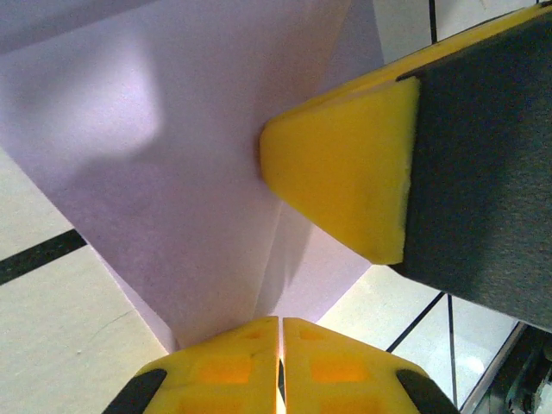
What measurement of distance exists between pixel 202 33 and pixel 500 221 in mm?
67

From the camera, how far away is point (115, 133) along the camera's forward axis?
0.211 feet

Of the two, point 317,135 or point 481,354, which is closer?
point 317,135

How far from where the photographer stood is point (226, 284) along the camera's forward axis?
0.284ft

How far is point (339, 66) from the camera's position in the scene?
96 millimetres

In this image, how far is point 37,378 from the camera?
2.52 inches

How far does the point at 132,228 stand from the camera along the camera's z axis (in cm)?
7.0

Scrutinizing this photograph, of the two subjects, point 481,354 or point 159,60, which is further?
point 481,354

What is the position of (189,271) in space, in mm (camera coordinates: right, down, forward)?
(-20, 14, 79)

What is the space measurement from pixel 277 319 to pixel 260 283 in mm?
11

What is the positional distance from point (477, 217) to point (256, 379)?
47 mm

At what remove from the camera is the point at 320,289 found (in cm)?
10.9

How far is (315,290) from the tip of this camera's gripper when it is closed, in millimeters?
20

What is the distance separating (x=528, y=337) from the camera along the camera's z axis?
264 millimetres

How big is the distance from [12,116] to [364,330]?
123mm

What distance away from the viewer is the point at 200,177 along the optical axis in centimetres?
7.7

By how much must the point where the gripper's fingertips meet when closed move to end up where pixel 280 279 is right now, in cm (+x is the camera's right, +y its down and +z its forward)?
(0.0, -1.4, 0.4)

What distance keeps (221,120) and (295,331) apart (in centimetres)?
5.2

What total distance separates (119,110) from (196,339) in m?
0.06

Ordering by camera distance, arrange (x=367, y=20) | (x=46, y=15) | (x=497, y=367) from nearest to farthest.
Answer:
1. (x=46, y=15)
2. (x=367, y=20)
3. (x=497, y=367)

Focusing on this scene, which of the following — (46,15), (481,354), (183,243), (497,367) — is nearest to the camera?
(46,15)

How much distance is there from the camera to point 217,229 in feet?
0.27

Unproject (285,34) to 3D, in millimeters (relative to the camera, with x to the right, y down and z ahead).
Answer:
(3, -43, 84)

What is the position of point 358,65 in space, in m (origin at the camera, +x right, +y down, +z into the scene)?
(0.025, -0.043, 0.101)

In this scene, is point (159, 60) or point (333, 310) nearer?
point (159, 60)

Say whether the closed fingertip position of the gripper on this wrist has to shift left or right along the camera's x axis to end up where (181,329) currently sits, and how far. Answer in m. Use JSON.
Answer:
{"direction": "left", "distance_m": 0.024}

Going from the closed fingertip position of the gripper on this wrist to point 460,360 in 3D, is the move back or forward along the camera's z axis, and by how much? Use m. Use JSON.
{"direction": "forward", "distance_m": 0.102}
